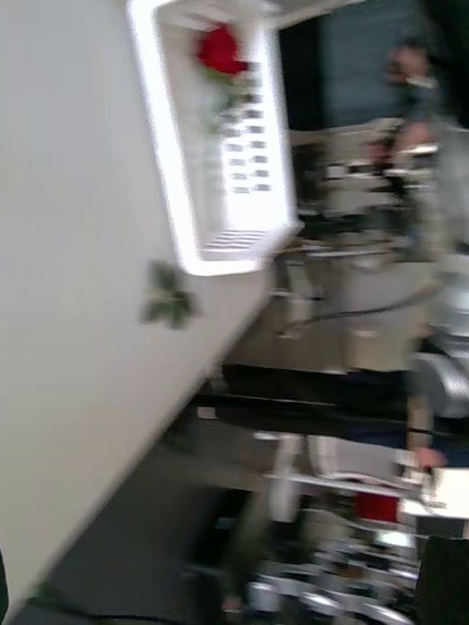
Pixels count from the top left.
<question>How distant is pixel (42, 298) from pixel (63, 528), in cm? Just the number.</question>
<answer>24</answer>
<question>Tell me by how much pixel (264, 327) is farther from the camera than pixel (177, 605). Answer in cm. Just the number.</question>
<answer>131</answer>
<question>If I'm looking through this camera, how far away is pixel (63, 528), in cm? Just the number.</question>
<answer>47</answer>
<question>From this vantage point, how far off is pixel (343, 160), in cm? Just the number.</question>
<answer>439</answer>
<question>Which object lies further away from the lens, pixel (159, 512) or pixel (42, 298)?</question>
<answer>pixel (159, 512)</answer>
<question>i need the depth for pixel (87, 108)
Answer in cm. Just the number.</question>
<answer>51</answer>
